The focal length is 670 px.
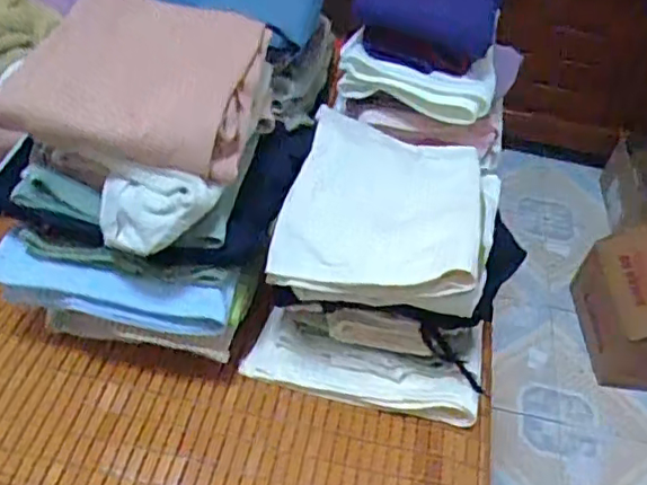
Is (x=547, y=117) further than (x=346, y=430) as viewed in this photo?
Yes

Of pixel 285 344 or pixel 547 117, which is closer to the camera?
pixel 285 344

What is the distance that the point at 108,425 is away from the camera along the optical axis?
0.687 meters

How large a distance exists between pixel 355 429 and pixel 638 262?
95.1cm

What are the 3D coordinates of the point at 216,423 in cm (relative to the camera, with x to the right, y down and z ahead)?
(-11.2, 19.0, 70.5)

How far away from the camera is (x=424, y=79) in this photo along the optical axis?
86.7 centimetres

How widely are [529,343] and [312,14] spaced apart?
0.847 m

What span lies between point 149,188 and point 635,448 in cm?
114.8

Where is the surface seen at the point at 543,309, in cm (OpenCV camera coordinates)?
(50.5, 15.4, 154.1)

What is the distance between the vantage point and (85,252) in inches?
26.52

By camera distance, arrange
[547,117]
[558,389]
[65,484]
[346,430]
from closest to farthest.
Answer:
[65,484] → [346,430] → [558,389] → [547,117]

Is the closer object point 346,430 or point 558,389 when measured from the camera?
point 346,430

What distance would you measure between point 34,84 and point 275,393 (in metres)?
0.398

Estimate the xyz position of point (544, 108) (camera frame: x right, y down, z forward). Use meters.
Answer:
(0.622, -0.375, 1.890)

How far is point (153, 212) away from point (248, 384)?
232mm

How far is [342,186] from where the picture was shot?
2.373 feet

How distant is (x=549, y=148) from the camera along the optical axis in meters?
1.923

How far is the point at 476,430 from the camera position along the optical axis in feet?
2.374

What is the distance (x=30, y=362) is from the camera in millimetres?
730

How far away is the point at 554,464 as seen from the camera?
1.301m

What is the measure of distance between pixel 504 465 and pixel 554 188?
83.4 cm

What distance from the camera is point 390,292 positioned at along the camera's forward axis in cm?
64.5

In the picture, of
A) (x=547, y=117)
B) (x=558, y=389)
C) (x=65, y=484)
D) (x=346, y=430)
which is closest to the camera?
(x=65, y=484)
